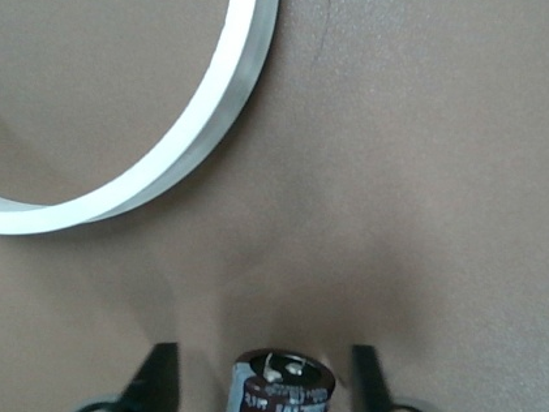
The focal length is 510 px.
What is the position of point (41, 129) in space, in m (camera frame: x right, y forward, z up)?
(-0.081, 0.178, 0.027)

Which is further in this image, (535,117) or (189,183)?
(189,183)

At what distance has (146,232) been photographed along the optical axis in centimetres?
17.2

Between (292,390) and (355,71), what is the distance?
0.313ft

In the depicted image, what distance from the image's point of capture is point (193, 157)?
0.499ft

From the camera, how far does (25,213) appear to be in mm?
156

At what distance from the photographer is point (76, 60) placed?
0.173 m

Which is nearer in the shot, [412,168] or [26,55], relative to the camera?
[412,168]

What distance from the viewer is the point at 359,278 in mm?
158

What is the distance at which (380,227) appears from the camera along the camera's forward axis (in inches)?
6.12

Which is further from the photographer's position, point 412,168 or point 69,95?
point 69,95

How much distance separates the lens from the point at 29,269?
18.2 centimetres

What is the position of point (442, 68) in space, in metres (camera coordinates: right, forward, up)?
(0.050, 0.148, 0.041)

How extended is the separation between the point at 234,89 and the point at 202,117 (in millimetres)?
12

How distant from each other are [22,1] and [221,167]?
0.299 feet

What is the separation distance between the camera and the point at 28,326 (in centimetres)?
18.4

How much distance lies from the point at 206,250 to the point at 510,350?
0.326 feet
